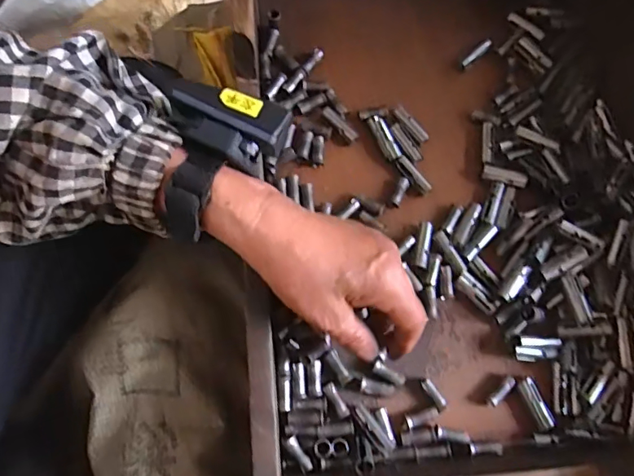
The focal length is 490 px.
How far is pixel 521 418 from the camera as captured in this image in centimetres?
37.0

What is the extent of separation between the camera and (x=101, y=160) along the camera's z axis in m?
0.277

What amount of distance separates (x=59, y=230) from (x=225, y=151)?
0.140 m

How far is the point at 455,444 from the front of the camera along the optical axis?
35.9 cm

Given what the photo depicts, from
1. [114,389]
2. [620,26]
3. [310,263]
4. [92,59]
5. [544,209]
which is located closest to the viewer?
[310,263]

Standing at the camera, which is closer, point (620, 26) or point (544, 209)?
point (544, 209)

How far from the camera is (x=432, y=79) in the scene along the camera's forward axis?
1.446 ft

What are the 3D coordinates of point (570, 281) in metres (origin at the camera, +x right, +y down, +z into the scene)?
(0.189, 0.033, 0.367)

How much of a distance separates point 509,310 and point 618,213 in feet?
0.382

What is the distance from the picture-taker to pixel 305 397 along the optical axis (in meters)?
0.357

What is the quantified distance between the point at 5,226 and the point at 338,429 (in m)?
0.265

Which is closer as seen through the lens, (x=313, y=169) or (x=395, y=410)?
(x=395, y=410)

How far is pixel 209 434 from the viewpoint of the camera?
35.3 cm

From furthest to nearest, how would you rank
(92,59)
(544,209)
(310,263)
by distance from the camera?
(544,209)
(92,59)
(310,263)

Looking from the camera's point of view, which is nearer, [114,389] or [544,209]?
[114,389]

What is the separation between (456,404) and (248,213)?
22.2 cm

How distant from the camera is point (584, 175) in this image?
38.5 centimetres

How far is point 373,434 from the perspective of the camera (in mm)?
346

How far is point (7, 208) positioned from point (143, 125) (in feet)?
0.365

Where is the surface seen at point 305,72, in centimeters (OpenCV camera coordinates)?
(-1.0, -14.2, 42.3)

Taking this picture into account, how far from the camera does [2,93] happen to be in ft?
0.861

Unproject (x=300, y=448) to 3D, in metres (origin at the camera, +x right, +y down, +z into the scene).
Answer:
(-0.012, 0.146, 0.341)

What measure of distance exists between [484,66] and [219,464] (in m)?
0.392
